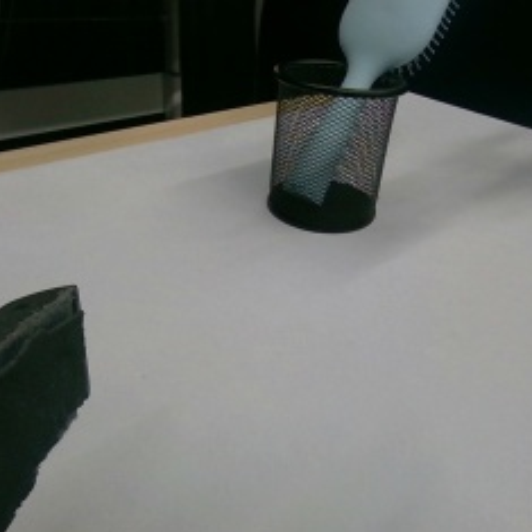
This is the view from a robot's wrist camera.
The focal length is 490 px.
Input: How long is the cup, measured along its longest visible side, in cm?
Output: 13
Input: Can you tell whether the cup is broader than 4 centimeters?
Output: yes
